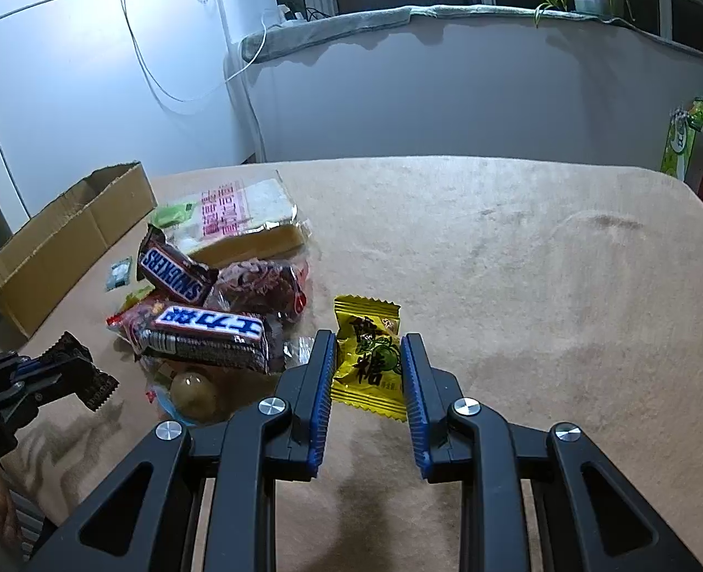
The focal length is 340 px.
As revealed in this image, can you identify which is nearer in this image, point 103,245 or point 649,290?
point 649,290

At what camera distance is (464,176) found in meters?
0.304

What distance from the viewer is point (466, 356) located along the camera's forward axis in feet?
0.534

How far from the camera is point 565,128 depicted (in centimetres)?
58.8

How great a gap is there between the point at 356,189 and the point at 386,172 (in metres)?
0.042

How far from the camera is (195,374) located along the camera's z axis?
0.149m

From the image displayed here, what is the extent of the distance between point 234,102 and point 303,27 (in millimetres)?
263

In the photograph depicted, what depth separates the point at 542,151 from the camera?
25.24 inches

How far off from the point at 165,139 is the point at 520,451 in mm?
727

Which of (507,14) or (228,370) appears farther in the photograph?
(507,14)

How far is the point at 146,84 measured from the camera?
0.475 metres

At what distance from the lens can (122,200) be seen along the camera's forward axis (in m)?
0.328

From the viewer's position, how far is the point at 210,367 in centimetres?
15.8

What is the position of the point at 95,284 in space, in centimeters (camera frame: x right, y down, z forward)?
(-25.8, 0.5, 27.0)

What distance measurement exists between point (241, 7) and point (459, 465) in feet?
3.340

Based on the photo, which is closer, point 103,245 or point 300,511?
point 300,511

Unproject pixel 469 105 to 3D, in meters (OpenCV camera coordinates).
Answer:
(0.255, -0.387, 0.629)

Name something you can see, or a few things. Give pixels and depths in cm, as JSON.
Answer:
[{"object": "tan cloth", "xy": [555, 293], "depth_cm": 17.9}, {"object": "wrapper", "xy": [100, 390], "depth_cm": 14.6}, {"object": "bagged bread slice", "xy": [247, 221], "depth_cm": 24.0}, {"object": "yellow candy packet", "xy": [367, 370], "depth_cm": 11.8}]
